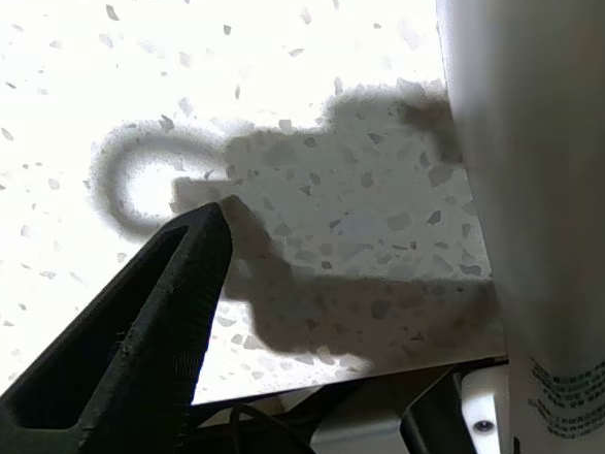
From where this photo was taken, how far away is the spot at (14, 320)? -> Approximately 16.3 cm.
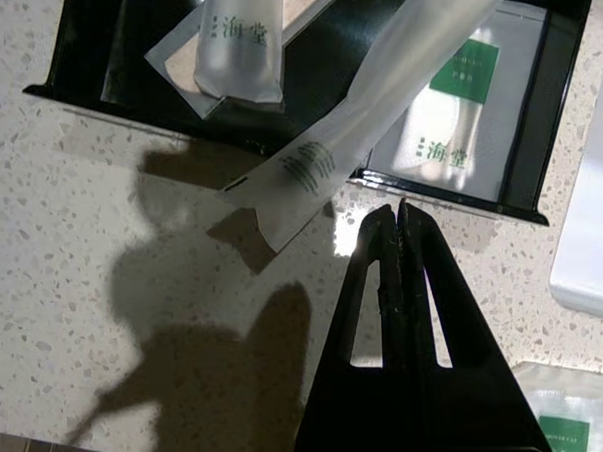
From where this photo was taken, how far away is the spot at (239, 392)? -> Approximately 24.1 cm.
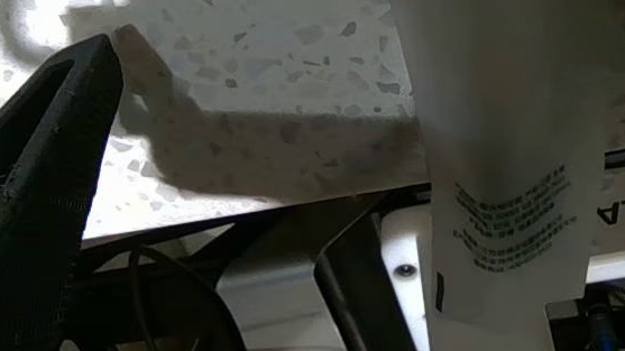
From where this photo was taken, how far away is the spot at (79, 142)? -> Approximately 10.9 cm.
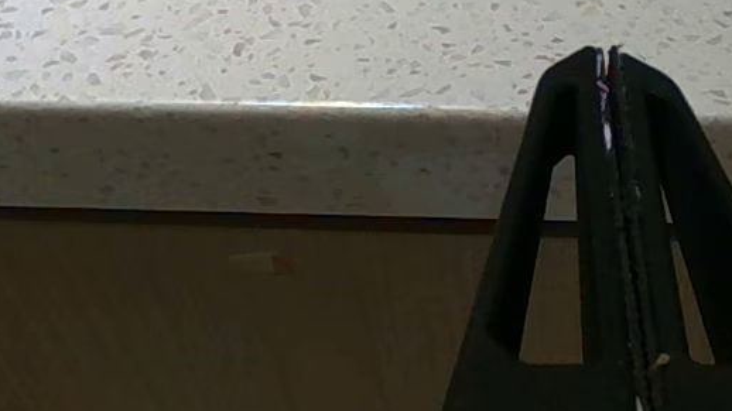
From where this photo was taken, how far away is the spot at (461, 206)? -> Approximately 22.3 cm.
